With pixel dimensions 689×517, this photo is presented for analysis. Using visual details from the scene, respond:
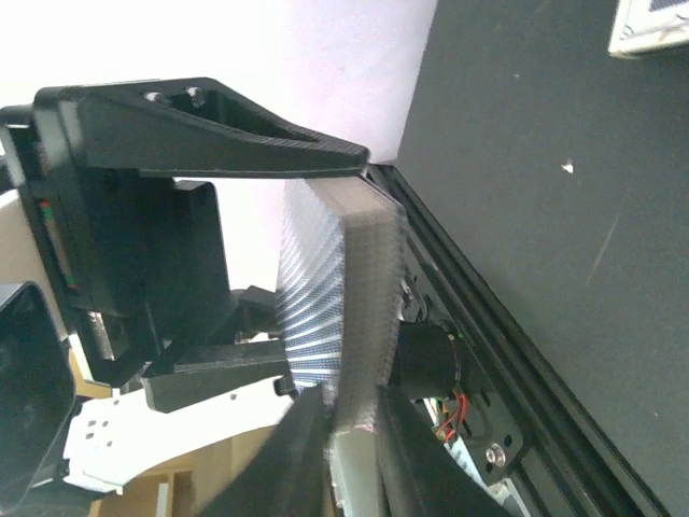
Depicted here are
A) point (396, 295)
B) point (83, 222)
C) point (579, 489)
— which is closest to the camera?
point (396, 295)

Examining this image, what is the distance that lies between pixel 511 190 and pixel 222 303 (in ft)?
0.754

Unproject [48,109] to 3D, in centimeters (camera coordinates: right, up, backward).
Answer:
(-7.7, 4.0, -11.1)

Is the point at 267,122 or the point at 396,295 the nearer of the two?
the point at 396,295

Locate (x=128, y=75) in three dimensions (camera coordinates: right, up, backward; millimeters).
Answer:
(-239, 208, -471)

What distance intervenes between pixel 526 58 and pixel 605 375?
0.216 meters

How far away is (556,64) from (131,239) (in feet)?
0.895

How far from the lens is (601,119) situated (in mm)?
237

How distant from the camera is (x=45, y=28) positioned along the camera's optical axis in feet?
1.413

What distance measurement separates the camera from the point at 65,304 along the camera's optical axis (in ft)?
0.456

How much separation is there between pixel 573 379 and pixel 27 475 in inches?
10.55

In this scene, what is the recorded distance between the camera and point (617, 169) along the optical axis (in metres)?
0.227

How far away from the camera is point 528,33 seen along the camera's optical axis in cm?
29.3

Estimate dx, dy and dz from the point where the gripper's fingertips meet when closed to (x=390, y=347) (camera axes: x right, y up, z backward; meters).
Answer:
(0.009, 0.013, -0.002)

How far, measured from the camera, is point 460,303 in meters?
0.363

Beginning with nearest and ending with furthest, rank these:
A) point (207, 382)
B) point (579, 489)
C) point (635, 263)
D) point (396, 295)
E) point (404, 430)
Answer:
point (404, 430) < point (396, 295) < point (207, 382) < point (635, 263) < point (579, 489)

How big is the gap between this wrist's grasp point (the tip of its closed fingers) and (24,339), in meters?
0.084

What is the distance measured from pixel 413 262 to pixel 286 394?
202 mm

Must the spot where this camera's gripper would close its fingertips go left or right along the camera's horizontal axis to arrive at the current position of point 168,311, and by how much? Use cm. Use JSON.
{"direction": "left", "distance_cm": 6.7}

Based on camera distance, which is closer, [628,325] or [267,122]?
[267,122]

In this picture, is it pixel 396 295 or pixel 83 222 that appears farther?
pixel 83 222

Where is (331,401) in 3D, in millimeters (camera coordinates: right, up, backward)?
(-2, -34, -101)

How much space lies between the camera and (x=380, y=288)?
92 mm

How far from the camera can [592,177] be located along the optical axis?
24.2cm

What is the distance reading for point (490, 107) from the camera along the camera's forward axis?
13.13 inches

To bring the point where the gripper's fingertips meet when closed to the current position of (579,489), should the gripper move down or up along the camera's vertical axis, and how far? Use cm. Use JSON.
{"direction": "down", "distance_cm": 10.3}

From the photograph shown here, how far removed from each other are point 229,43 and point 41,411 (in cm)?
46.5
